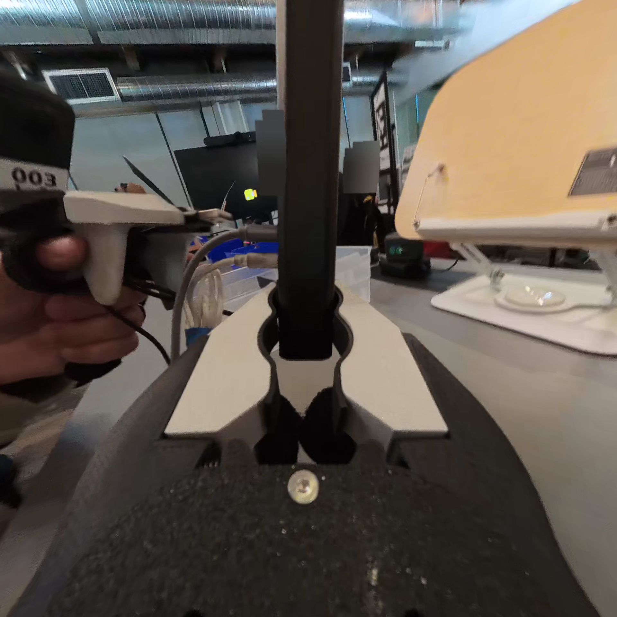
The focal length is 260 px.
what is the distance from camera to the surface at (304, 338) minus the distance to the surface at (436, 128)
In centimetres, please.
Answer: -26.7 cm
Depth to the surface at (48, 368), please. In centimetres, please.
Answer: 18.6 cm
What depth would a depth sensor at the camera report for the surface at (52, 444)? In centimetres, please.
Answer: 141.5 cm
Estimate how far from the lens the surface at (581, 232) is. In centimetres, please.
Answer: 21.0 cm
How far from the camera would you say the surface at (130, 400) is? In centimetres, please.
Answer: 35.5 cm
